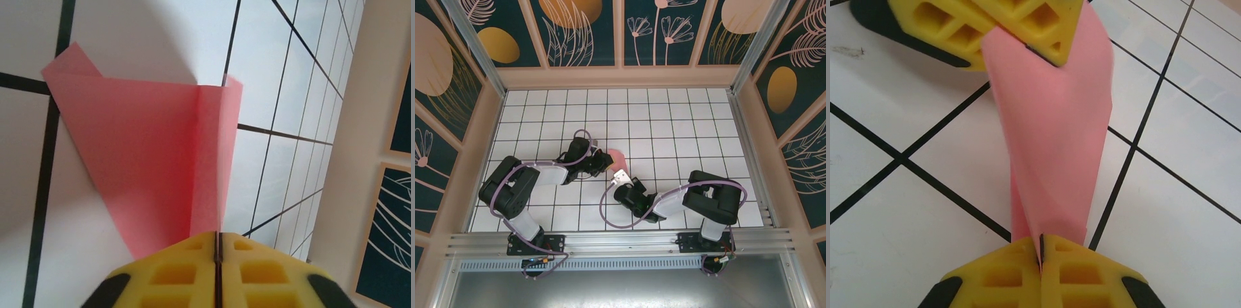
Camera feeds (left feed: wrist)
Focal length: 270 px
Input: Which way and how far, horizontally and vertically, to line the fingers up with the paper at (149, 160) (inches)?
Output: Left 1.3 inches and up 0.5 inches
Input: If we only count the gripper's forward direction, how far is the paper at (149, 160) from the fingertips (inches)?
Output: 1.5 inches
